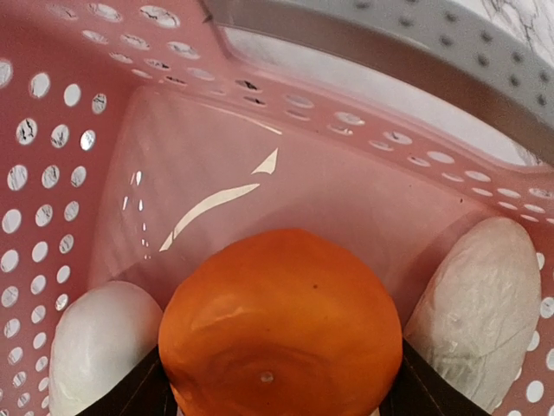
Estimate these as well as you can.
The estimated depth of the spot at x=276, y=146 from the camera is 11.4 cm.
The distance from the camera to the spot at x=130, y=90 comes out to 11.2 cm.
The depth of the spot at x=162, y=269 is 12.4 cm.
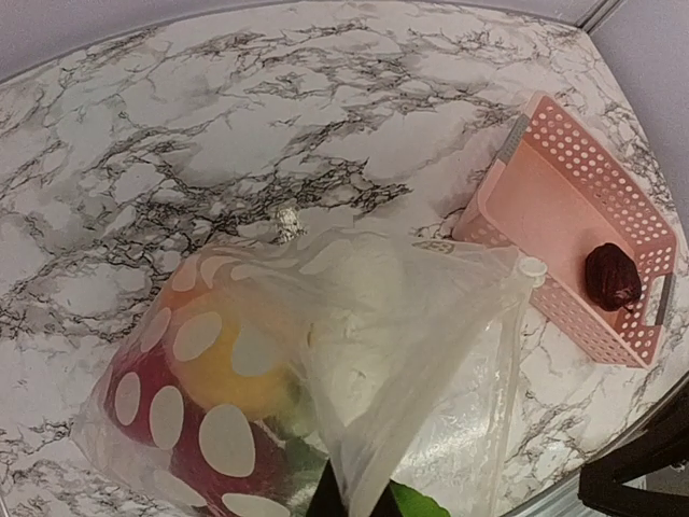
The estimated depth of the spot at x=618, y=29 from the camera is 50.8 cm.
The distance from the camera to the spot at x=54, y=151 comes out to 31.4 cm.
The depth of the spot at x=612, y=37 is 52.9 cm.
